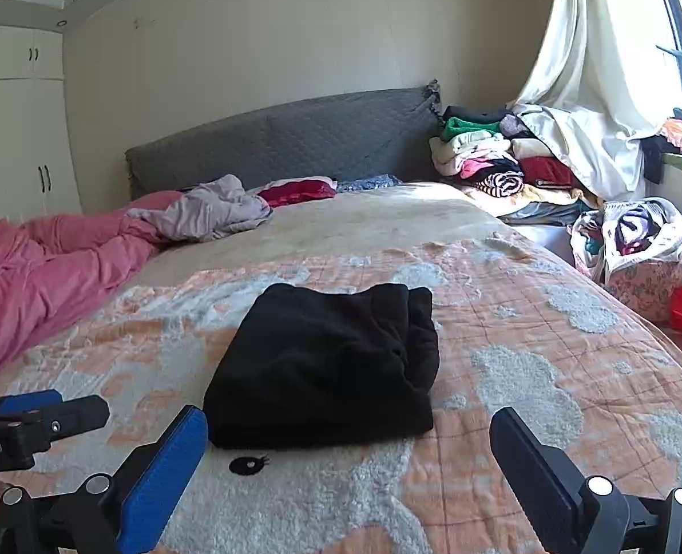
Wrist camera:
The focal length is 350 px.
Input: Tell me if point [204, 161] is beyond 1.3 meters from the camera.
Output: yes
Input: distance point [404, 162] and point [197, 450]
Output: approx. 2.13 meters
Input: Is point [197, 450] more remote from the camera than point [524, 288]?
Output: no
